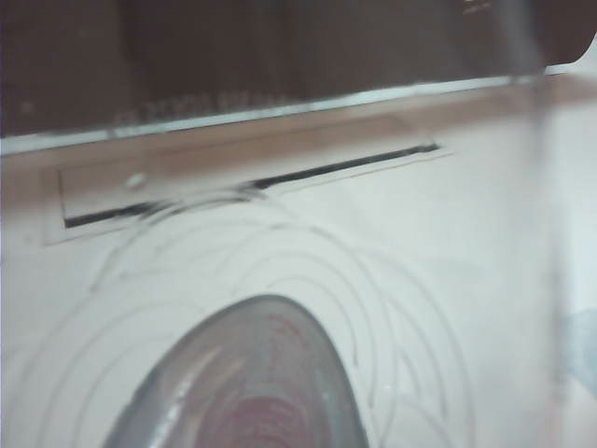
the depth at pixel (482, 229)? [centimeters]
About 35.1 centimeters
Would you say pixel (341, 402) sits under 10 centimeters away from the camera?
No
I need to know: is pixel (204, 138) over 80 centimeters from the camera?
No
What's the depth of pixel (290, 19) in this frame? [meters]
About 0.440 meters
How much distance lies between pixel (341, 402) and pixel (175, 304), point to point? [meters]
About 0.117 meters
